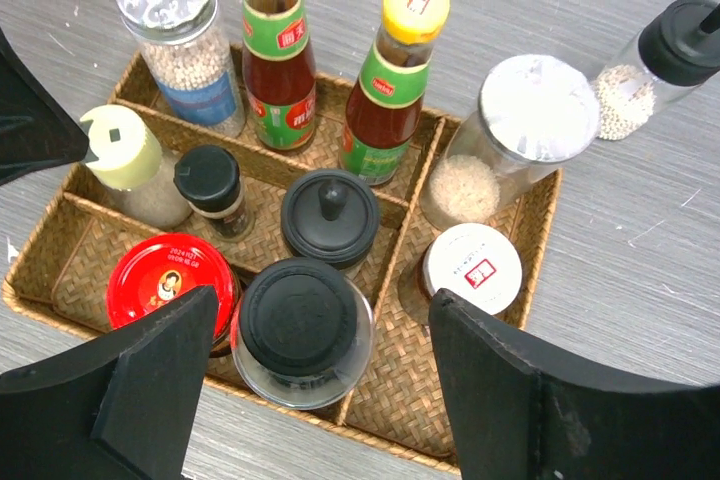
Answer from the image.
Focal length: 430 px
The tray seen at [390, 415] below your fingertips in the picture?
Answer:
Yes
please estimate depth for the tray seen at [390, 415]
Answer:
34.2 cm
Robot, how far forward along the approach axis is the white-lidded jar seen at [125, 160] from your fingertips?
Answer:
13.3 cm
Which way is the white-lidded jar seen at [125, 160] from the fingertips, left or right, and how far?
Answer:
Left 12.4 cm
